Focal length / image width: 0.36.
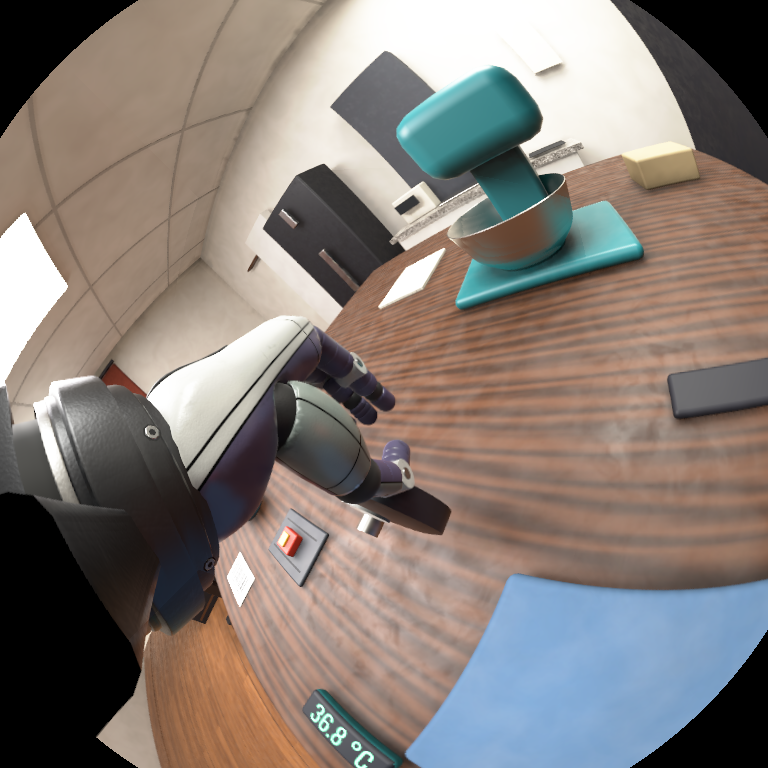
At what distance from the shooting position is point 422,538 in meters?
0.268

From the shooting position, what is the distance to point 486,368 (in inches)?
14.91

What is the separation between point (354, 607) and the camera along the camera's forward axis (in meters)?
0.249

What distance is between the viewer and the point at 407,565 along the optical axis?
0.834 feet

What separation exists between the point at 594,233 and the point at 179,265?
5083 millimetres

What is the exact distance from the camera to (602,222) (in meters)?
0.328

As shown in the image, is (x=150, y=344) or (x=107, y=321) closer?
(x=107, y=321)

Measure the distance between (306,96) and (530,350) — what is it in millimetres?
2745

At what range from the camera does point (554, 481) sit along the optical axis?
211 millimetres

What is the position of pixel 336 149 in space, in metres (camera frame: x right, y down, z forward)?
(-0.418, -2.062, 1.773)

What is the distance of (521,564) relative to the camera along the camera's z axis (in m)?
0.181

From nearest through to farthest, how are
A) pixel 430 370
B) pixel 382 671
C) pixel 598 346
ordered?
1. pixel 382 671
2. pixel 598 346
3. pixel 430 370

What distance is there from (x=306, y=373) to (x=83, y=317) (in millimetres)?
3694

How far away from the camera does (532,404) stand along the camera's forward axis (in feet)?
0.935

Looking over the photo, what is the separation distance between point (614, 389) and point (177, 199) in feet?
11.970

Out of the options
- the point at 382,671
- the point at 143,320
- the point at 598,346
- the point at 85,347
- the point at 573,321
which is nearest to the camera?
the point at 382,671

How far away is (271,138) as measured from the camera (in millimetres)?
1779

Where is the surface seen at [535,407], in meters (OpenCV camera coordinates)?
(0.172, 0.027, 0.279)

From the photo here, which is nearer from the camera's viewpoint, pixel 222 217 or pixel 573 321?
pixel 573 321

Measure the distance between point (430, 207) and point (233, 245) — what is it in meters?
3.151

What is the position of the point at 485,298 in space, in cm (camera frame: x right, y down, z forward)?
(18.9, -15.9, 47.1)

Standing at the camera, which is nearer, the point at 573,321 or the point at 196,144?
the point at 573,321

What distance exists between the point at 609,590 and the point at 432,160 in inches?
23.10
